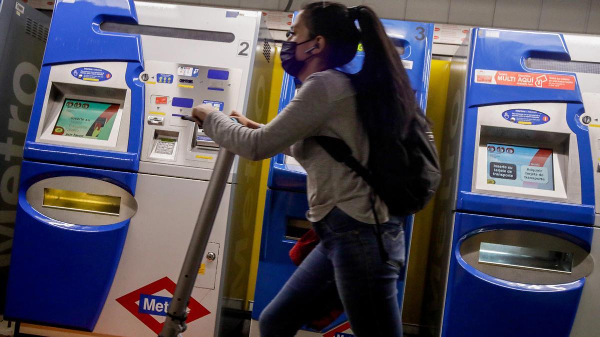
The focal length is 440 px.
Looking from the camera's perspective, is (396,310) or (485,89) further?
(485,89)

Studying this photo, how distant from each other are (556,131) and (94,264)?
224 centimetres

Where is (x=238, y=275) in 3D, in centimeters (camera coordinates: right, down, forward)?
(-34, 58, 238)

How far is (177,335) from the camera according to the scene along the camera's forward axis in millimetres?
1259

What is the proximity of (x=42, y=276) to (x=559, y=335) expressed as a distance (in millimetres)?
2409

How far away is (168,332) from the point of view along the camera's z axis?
1.22 meters

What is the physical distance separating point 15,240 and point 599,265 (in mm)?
2720

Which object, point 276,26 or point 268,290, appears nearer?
point 268,290

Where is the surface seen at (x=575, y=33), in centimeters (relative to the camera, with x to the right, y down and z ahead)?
(192, -94, 304)

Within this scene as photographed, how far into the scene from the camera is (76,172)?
2.06 metres

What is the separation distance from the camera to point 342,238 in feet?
3.46

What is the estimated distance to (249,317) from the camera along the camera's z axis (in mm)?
2703

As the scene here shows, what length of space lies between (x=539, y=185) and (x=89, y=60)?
2226 millimetres

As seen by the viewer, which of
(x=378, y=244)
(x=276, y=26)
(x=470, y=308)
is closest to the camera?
(x=378, y=244)

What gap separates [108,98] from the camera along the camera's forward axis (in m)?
2.18

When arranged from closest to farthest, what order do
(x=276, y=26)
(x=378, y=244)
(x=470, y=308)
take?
(x=378, y=244) → (x=470, y=308) → (x=276, y=26)

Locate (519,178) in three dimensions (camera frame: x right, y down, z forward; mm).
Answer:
(1024, 47, 2037)

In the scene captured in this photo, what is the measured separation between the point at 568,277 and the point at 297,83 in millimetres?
1556

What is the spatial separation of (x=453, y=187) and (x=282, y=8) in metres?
1.84

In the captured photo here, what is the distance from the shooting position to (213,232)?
205 cm

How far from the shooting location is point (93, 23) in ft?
7.18

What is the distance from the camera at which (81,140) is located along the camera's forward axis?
208 centimetres
